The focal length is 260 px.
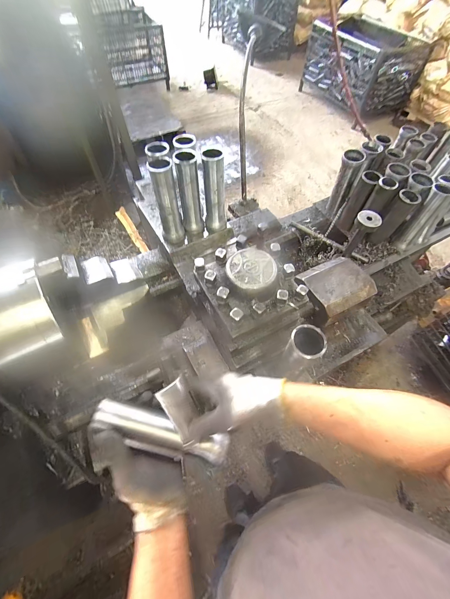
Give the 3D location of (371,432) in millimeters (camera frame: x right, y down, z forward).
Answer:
(173, 158, 309)

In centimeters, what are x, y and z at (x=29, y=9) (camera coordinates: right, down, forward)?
(-112.8, -167.8, 150.7)

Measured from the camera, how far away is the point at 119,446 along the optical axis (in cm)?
33.2

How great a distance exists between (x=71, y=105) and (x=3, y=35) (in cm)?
41.5

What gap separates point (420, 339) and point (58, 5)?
279.9 cm

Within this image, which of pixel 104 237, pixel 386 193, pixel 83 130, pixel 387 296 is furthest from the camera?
pixel 83 130

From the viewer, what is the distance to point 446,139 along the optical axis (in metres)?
0.82

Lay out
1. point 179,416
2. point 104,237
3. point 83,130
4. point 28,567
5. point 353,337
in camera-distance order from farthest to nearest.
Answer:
point 83,130 → point 104,237 → point 28,567 → point 353,337 → point 179,416

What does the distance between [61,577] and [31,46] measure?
2.72 m

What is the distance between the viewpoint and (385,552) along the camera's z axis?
0.731ft

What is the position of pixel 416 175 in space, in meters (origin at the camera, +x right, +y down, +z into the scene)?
(0.487, -0.315, 0.663)

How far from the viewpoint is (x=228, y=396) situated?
0.35m

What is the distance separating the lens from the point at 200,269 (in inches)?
18.08

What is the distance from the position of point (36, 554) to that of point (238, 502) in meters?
0.76

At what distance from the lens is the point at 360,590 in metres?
0.21

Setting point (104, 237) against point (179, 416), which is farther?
point (104, 237)

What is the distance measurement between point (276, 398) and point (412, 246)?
0.69m

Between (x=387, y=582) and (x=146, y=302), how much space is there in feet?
2.15

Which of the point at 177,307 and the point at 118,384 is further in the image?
the point at 177,307

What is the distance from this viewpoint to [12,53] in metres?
1.57

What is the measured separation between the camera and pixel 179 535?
0.33 m

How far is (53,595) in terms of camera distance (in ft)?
3.02

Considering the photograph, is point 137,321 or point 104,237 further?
point 104,237
